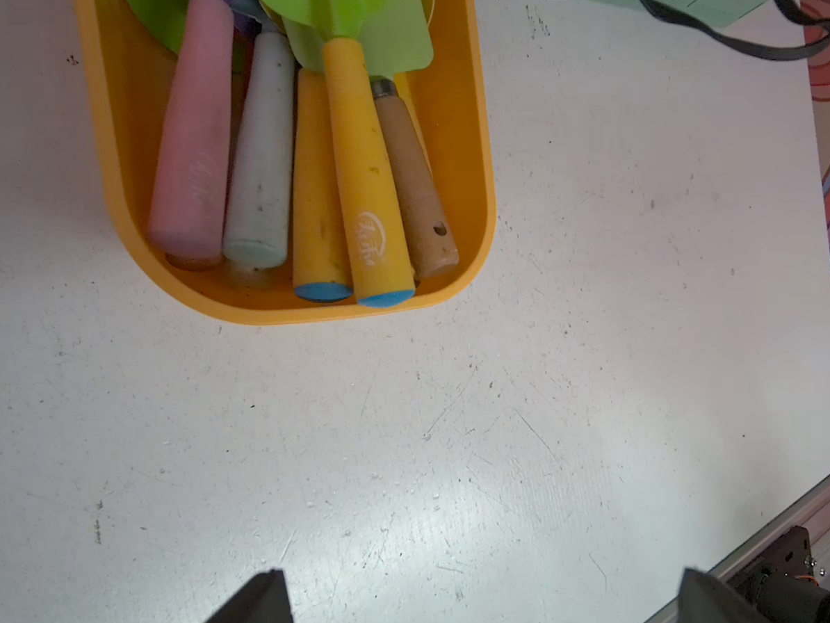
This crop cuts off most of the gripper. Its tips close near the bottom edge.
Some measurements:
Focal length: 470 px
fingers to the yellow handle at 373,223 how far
about 14.7 cm
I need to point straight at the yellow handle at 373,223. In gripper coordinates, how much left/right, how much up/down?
left by 4.5 cm and up by 3.9 cm
